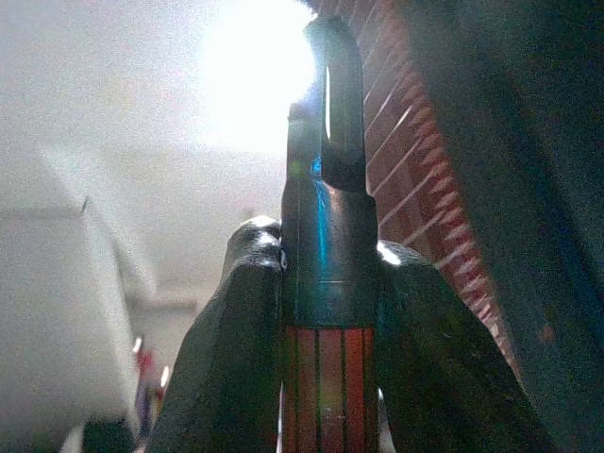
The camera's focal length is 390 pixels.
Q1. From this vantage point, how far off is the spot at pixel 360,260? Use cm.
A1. around 7.9 cm

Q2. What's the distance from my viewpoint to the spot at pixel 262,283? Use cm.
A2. around 6.8 cm

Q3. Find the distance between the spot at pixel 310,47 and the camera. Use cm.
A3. around 8.4 cm

